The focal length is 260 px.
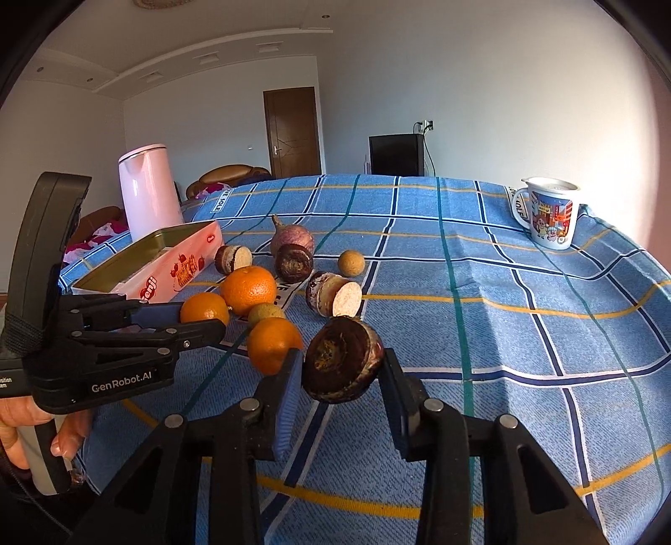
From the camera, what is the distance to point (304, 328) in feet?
0.619

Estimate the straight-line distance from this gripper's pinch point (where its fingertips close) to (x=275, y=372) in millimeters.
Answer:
39

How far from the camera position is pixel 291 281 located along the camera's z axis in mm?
245

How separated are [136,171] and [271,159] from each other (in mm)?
4135

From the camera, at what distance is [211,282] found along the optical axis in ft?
0.860

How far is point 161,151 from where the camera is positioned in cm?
39.0

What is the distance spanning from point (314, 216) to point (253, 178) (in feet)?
11.438

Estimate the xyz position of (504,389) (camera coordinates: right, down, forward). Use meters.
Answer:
(0.094, 0.057, 0.116)

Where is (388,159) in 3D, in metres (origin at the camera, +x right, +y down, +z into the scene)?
(0.386, -0.993, 1.769)

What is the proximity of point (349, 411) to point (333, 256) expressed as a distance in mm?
197

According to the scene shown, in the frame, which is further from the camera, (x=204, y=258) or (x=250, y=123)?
(x=250, y=123)

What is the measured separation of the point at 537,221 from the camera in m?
0.294

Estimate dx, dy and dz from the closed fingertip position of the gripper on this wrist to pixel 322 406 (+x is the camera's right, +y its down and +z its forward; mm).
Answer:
(-10, 27, 1)

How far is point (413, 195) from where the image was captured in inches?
16.53

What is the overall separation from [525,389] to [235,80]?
4873mm

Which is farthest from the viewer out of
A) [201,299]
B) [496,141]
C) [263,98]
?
[263,98]

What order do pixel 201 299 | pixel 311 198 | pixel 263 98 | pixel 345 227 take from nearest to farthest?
pixel 201 299
pixel 345 227
pixel 311 198
pixel 263 98

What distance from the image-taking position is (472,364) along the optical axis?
136mm

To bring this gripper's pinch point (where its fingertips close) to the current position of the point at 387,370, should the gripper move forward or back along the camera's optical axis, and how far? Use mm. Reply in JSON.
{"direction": "back", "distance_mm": 31}

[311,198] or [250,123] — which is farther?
[250,123]

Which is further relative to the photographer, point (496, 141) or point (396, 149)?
point (396, 149)

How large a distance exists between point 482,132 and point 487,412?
1.488 m

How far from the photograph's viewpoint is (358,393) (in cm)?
10.4

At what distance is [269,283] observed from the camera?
20.1cm

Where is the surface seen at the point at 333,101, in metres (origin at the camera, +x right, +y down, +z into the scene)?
(-0.078, -2.749, 3.058)

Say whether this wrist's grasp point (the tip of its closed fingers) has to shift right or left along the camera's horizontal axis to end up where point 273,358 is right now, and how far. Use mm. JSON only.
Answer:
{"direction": "left", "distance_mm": 37}

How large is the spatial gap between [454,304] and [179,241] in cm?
40.4
